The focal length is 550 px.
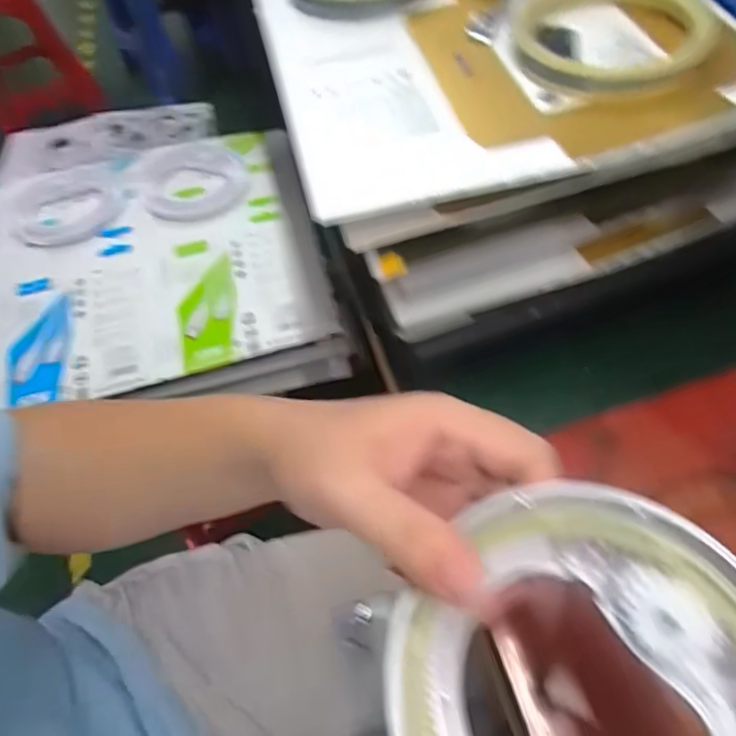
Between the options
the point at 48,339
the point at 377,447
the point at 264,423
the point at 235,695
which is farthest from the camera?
the point at 48,339

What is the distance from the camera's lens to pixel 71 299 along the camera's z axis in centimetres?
62.7

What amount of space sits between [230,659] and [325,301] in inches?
13.45

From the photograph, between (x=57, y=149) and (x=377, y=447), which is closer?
(x=377, y=447)

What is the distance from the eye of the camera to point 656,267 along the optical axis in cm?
39.2

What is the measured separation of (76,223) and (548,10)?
1.871 feet

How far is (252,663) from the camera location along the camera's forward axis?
0.461 metres

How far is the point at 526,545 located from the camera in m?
0.203

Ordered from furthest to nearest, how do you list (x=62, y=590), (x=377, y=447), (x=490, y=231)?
(x=62, y=590)
(x=490, y=231)
(x=377, y=447)

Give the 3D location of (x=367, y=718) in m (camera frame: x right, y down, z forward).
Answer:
(0.002, 0.283, 0.469)

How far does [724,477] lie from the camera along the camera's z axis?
30.4cm

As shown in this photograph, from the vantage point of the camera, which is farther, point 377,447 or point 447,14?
point 447,14

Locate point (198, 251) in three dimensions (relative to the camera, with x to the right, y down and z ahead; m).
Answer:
(-0.196, -0.139, 0.644)

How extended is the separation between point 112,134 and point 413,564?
5.289 feet

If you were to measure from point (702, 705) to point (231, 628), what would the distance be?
0.389m

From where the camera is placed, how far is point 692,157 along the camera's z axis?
1.042 feet

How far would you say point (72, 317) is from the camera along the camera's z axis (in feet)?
2.033

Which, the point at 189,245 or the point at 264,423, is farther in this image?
the point at 189,245

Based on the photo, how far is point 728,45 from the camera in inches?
12.13

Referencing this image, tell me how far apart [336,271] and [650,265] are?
0.329 metres

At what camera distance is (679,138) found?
0.964ft

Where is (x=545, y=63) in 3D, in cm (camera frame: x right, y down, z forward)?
(11.3, -19.4, 33.1)

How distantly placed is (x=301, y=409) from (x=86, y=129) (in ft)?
5.161
